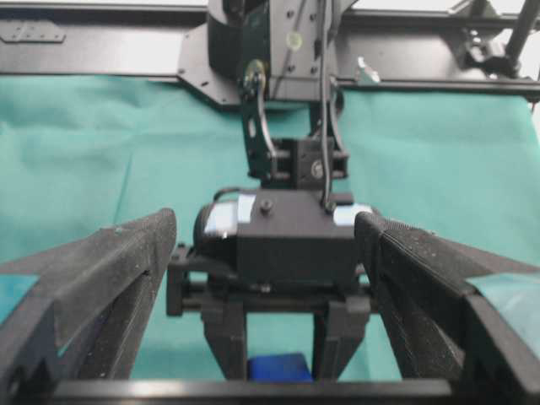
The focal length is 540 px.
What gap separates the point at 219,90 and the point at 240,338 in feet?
1.390

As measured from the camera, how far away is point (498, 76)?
2.372 feet

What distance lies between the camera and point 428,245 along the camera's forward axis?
12.5 centimetres

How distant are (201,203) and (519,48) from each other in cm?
49.8

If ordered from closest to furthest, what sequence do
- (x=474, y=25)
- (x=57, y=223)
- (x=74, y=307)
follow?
(x=74, y=307) < (x=57, y=223) < (x=474, y=25)

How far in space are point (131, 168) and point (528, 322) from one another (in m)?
0.540

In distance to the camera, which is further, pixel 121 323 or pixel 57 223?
pixel 57 223

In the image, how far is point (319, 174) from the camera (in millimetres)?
280

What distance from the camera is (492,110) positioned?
669 mm

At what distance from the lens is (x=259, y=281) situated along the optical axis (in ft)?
0.850

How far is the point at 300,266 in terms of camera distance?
253 millimetres

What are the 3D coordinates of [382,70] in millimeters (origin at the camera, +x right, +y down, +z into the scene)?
(165, -175, 729)

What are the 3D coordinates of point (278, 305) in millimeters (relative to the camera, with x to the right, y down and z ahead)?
(9, 56, 283)

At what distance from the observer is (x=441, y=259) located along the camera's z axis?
11.4cm

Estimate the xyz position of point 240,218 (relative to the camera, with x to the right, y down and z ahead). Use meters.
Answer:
(-0.010, 0.009, 0.251)

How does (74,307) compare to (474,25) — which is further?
(474,25)

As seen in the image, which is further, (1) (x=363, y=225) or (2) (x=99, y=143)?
(2) (x=99, y=143)

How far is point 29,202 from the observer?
556 mm

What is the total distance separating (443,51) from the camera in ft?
2.502

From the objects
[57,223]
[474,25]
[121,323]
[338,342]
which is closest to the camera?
[121,323]

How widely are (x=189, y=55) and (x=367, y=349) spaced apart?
17.10 inches

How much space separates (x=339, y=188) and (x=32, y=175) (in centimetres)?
33.3

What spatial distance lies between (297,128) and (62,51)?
14.07 inches
